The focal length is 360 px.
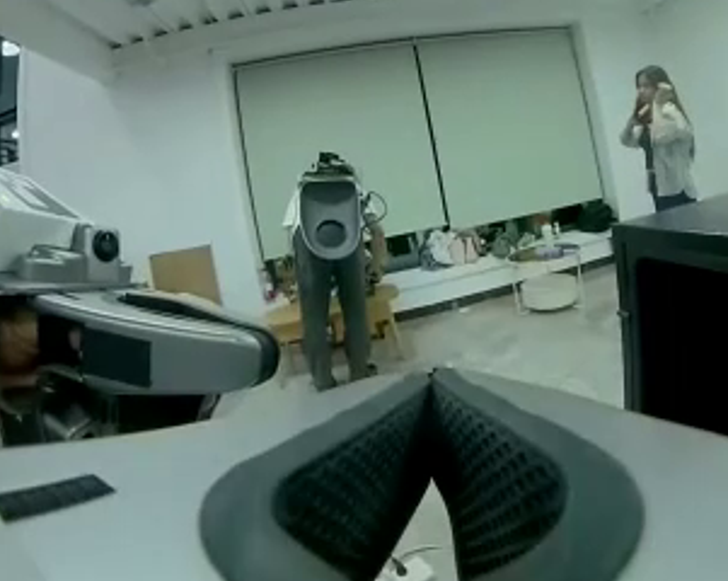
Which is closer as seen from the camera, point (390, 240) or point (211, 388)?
point (211, 388)

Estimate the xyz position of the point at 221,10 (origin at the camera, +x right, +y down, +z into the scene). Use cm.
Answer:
(-136.4, -229.6, 254.9)

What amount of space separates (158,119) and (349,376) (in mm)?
2801

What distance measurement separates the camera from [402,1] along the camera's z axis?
2667 mm

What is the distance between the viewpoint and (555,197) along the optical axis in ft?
10.746

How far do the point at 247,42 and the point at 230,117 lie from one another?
710 millimetres

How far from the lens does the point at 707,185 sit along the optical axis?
2.743m

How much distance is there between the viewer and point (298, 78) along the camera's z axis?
302.3cm

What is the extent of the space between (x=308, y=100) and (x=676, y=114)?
9.667 feet

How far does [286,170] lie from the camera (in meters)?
3.254

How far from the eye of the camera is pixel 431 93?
9.978 ft

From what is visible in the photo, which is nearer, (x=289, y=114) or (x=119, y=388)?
(x=119, y=388)

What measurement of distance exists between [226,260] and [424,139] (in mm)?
2143

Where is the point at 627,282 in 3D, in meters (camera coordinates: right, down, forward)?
(0.305, 0.005, 0.365)

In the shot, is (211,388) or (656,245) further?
(656,245)

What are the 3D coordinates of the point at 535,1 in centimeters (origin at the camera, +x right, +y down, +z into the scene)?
(164.2, -282.3, 259.7)

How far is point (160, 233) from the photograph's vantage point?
3.304m

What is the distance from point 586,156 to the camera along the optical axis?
3146 mm

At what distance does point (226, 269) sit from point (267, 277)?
1.237 ft

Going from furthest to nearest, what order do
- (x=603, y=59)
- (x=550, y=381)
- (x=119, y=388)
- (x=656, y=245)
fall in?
1. (x=603, y=59)
2. (x=550, y=381)
3. (x=656, y=245)
4. (x=119, y=388)

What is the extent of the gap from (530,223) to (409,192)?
4.194 ft

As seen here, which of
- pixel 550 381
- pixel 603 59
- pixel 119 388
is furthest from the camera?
pixel 603 59

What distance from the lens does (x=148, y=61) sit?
2874mm
